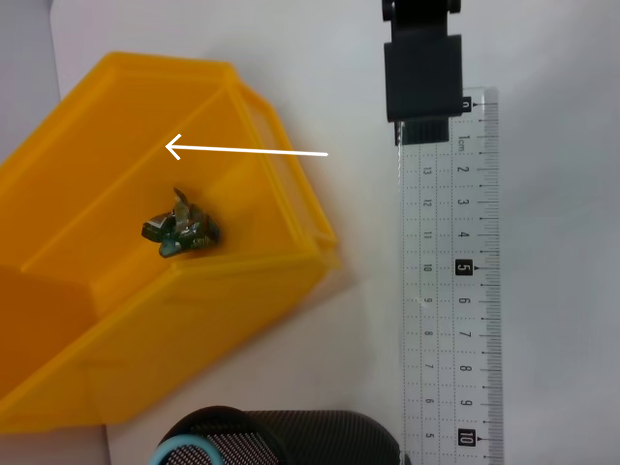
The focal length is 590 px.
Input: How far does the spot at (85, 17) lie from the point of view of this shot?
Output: Around 56.4 centimetres.
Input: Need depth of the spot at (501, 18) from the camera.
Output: Somewhere near 32.5 centimetres.
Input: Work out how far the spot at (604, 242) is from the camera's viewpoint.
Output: About 27.0 centimetres from the camera.
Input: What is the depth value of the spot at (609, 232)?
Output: It's 27.0 centimetres away.
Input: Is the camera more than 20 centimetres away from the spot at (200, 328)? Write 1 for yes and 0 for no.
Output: 1
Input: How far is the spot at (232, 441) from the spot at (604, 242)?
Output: Roughly 18.6 centimetres in a straight line.
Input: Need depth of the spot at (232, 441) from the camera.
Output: Approximately 23.5 centimetres.
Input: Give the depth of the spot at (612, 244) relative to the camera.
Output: Its depth is about 26.8 centimetres.
